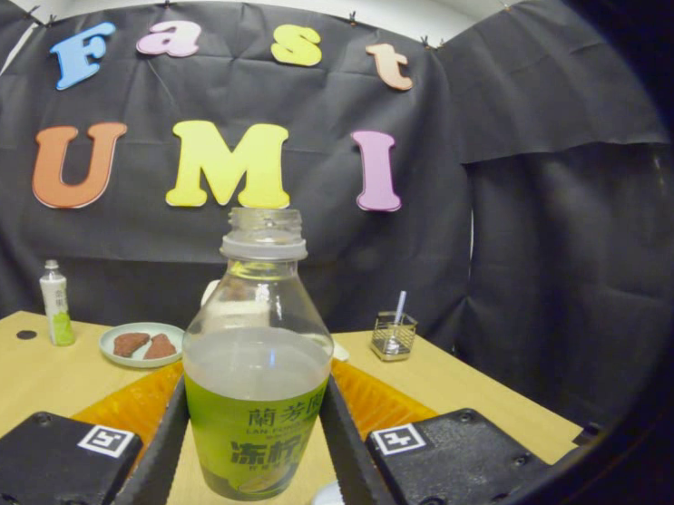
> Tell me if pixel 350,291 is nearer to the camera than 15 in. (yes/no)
no
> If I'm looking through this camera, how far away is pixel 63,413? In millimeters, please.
203
